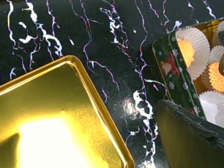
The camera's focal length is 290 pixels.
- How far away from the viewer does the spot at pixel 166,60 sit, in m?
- about 0.416 m
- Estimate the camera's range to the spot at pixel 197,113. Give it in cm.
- about 39.2 cm
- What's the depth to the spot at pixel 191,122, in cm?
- about 11.4 cm
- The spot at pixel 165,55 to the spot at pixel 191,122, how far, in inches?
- about 12.1 in
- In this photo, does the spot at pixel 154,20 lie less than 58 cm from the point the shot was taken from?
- yes
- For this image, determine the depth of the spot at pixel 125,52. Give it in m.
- about 0.418 m
